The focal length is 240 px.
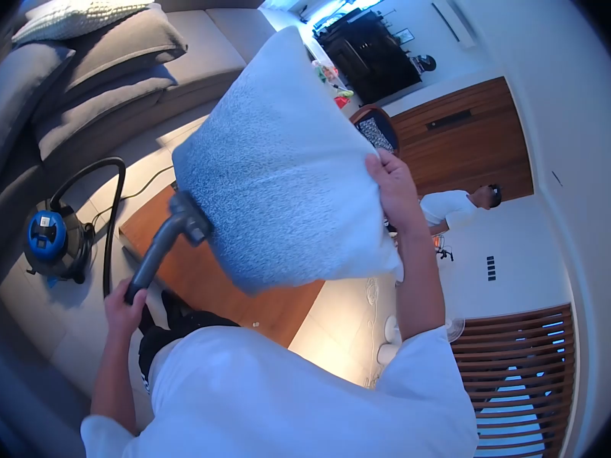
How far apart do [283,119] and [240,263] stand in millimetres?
267

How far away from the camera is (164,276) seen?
79.3cm

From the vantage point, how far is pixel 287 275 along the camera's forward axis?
0.40m

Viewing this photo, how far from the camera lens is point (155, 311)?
1020mm

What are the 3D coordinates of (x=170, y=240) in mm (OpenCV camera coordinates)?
(-246, 20, 377)

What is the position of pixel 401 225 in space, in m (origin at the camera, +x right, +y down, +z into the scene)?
(0.145, -0.006, 0.333)

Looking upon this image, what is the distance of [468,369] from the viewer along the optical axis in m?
2.17

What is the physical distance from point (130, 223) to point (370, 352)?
99.89 inches

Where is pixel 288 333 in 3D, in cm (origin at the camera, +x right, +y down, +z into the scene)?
(-8.9, 55.9, 116.4)

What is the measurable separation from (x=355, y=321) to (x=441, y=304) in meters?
2.07

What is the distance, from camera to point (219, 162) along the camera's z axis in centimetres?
37.2

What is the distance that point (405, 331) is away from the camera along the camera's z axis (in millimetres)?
373

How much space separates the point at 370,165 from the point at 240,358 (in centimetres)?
33.0

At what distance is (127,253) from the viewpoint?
3.245 ft

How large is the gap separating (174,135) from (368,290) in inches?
95.49

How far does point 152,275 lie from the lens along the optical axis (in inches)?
14.28

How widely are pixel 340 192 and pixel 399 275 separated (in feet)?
0.54

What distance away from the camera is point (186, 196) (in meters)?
0.41
